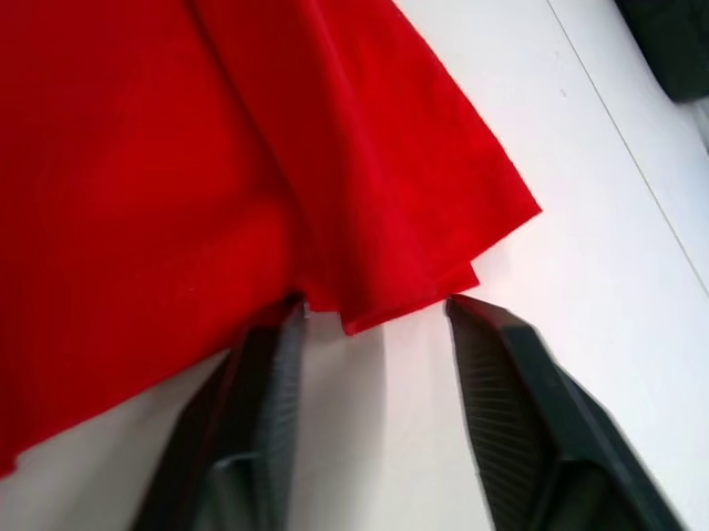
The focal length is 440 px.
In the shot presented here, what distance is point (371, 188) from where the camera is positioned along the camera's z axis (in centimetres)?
9.3

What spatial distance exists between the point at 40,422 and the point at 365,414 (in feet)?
0.203

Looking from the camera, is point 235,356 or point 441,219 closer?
point 235,356

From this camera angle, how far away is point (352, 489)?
0.092 metres

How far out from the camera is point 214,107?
103mm

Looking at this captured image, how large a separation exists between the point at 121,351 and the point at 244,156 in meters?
0.049

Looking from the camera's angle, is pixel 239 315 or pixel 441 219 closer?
pixel 239 315

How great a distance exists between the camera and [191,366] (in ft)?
0.271

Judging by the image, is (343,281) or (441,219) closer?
(343,281)

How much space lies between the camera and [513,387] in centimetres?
6.6

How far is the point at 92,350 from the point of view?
74mm

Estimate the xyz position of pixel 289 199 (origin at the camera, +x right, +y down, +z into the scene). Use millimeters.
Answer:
(-14, -14, 96)

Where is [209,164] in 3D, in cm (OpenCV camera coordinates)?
(-3.2, -2.3, 9.9)

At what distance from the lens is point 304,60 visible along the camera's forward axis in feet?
0.329

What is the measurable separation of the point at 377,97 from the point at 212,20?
0.050 metres

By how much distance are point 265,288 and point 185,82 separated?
0.179 ft

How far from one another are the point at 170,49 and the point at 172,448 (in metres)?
0.091

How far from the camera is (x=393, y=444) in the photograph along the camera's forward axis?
0.101m

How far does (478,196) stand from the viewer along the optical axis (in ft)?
0.438

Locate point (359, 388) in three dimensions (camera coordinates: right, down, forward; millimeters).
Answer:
(2, 29, 101)

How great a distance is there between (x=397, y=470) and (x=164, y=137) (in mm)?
93
